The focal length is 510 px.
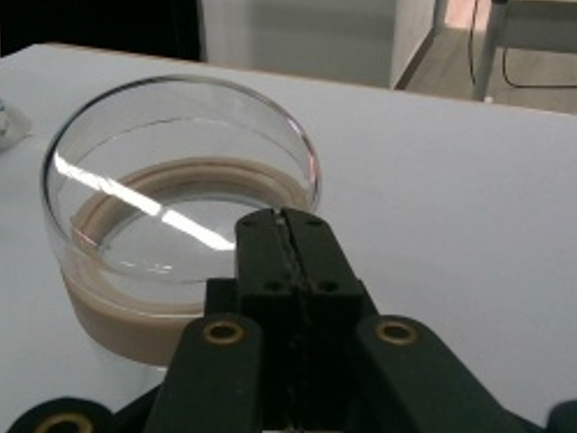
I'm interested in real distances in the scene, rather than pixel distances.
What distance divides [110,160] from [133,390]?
0.358 feet

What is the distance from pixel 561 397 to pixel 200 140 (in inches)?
6.86

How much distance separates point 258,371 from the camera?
2.50 inches

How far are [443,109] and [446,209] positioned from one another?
135 mm

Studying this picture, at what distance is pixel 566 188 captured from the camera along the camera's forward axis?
0.324m

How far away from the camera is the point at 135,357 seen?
0.386 feet

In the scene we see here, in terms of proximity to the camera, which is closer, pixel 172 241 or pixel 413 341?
pixel 413 341

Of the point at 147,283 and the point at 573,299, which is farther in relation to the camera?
the point at 573,299

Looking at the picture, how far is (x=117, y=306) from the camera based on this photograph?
112 mm

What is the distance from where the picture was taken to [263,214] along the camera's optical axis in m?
0.124

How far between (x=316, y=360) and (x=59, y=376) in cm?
17.9

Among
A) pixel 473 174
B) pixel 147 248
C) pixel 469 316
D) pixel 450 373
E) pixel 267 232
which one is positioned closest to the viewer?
pixel 450 373

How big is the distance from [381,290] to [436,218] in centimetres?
7.0

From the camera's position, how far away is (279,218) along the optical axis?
123mm

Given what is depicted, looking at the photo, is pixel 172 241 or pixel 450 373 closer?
pixel 450 373

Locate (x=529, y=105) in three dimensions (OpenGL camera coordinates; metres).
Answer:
(0.824, 0.384, -1.830)

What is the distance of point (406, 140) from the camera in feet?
1.241

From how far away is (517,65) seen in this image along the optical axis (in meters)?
2.091

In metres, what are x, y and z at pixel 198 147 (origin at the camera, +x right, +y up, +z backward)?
(-0.031, 0.023, -0.167)

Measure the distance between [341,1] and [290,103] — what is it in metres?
1.342

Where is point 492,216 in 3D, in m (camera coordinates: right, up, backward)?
(0.116, 0.000, -0.304)

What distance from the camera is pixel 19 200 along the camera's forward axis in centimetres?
32.7

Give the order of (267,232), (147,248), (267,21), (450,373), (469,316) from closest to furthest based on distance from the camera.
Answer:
1. (450,373)
2. (267,232)
3. (147,248)
4. (469,316)
5. (267,21)
